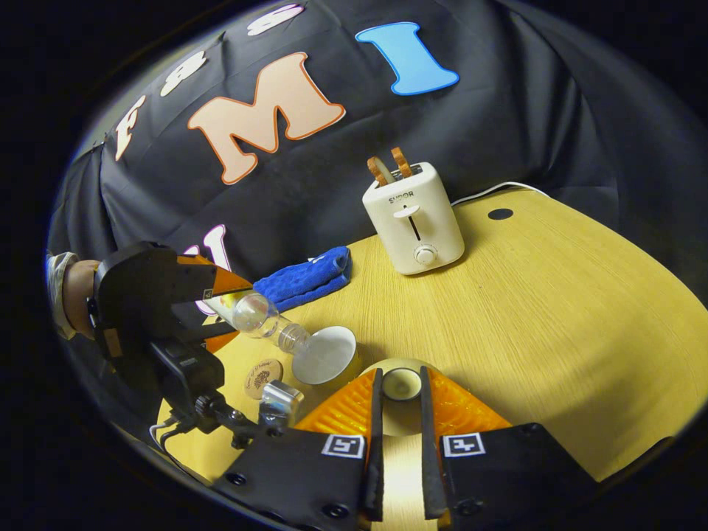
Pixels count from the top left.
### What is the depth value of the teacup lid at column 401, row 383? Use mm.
124 mm.

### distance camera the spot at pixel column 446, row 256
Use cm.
34.6 cm.

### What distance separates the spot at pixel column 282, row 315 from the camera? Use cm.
50.6 cm.

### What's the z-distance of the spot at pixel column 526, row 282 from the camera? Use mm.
245 mm.

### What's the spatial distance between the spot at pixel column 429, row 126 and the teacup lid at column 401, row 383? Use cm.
58.6 cm.

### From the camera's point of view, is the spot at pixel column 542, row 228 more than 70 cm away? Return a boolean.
False

